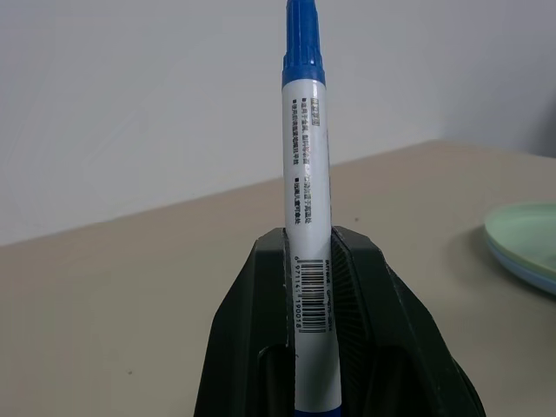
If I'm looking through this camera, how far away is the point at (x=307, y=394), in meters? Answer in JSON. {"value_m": 0.082}
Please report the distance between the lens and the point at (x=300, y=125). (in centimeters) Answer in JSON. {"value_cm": 9.3}
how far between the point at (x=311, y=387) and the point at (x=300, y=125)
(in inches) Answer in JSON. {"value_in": 2.6}
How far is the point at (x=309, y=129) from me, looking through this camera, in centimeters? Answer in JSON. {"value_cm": 9.3}
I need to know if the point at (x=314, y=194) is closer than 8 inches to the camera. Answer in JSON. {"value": true}
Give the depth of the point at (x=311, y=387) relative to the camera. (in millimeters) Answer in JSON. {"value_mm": 82}
